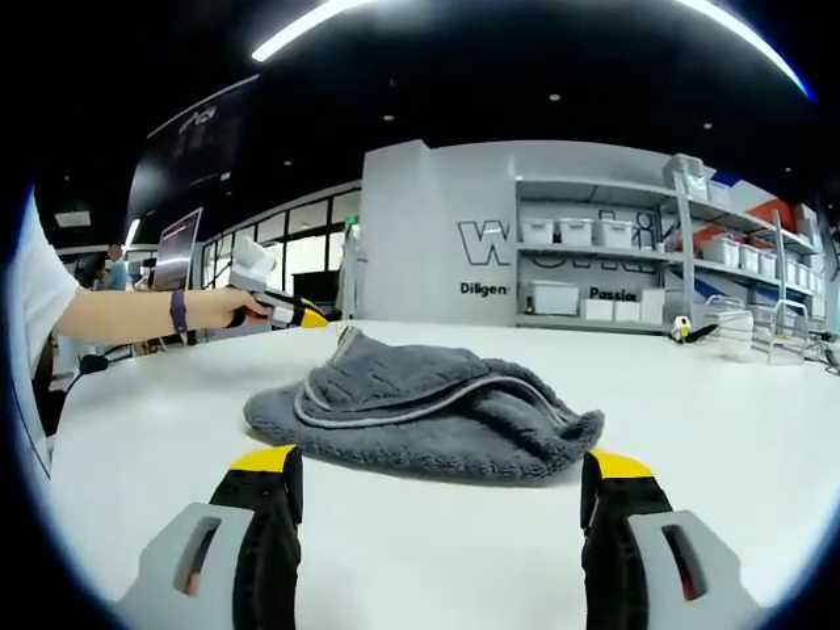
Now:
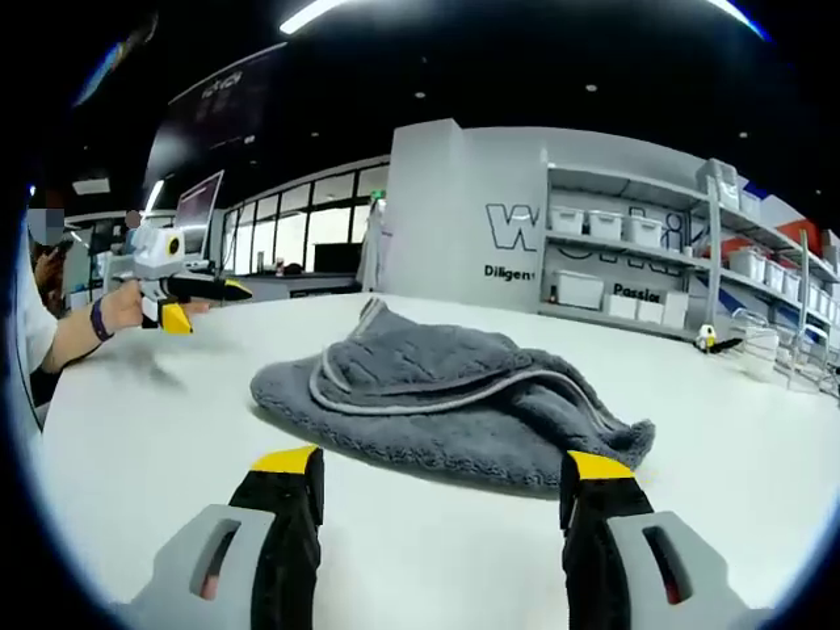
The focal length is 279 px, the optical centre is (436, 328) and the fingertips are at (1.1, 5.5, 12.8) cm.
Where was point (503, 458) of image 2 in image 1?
[461, 453]
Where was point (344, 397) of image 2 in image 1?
[325, 414]
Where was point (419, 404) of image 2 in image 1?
[390, 416]
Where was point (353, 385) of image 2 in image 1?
[332, 403]
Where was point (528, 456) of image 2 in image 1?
[484, 450]
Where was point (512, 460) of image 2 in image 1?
[469, 454]
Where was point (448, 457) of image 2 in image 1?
[412, 455]
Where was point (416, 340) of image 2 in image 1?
[385, 361]
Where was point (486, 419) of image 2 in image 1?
[450, 423]
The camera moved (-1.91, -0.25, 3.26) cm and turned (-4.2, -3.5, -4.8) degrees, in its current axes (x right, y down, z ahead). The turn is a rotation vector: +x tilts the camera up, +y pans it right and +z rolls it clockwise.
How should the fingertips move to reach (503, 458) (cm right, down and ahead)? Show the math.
Match in image 1: (461, 453)
Lens distortion: too large to triangulate
Depth ≈ 15.5 cm
Right of the camera ≈ 4.1 cm
Down from the camera ≈ 8.1 cm
From the fingertips = (right, down, depth) - fingertips = (4.1, 8.1, 15.5) - (1.1, 5.5, 12.8) = (3.0, 2.6, 2.7) cm
Is that point where the fingertips would close? no
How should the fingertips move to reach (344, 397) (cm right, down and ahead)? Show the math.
Match in image 1: (325, 414)
Lens distortion: too large to triangulate
Depth ≈ 21.8 cm
Right of the camera ≈ -7.6 cm
Down from the camera ≈ 5.7 cm
From the fingertips = (right, down, depth) - fingertips = (-7.6, 5.7, 21.8) - (1.1, 5.5, 12.8) = (-8.7, 0.2, 9.0) cm
Is that point where the fingertips would close? no
